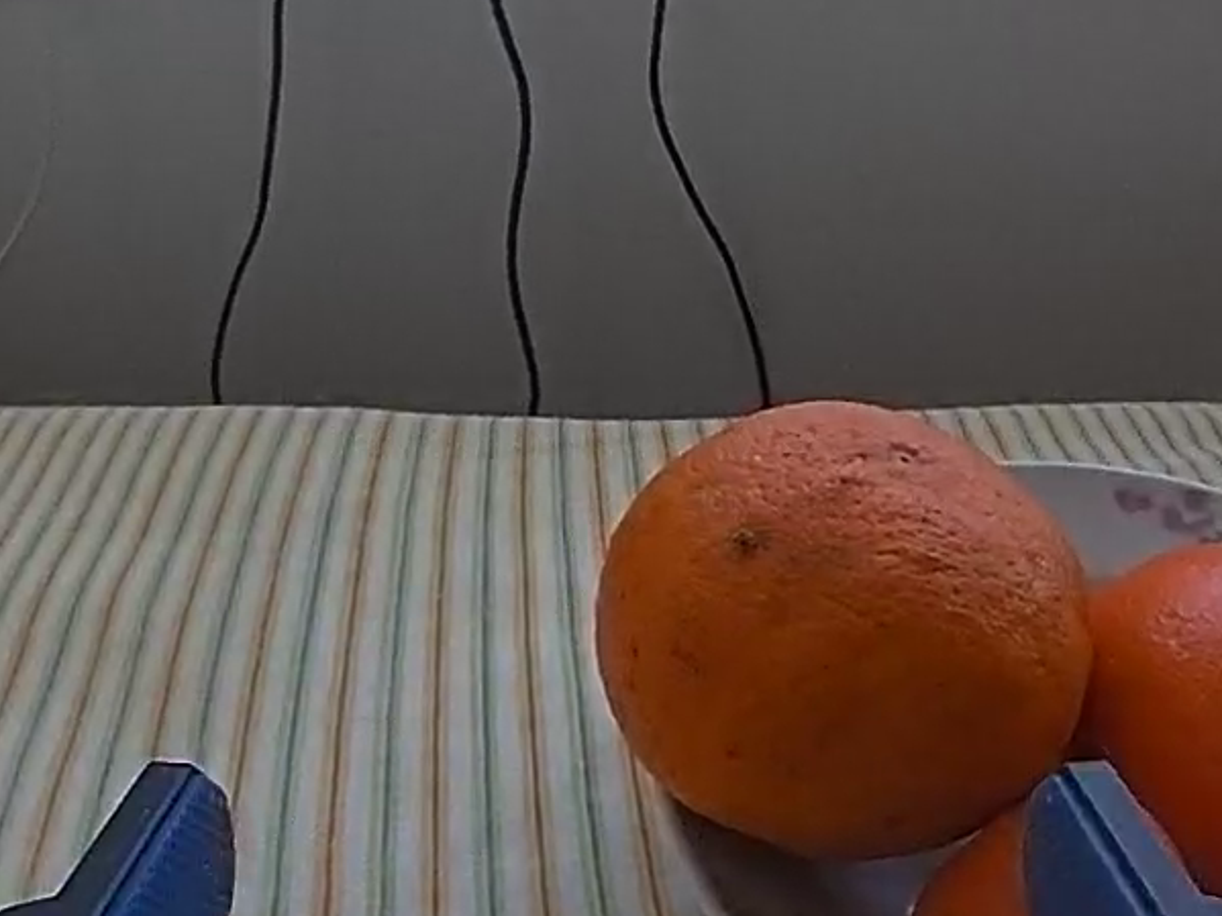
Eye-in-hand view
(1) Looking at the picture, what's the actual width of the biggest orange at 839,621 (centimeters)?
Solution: 7 centimeters.
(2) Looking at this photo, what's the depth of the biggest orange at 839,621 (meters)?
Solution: 0.15 meters.
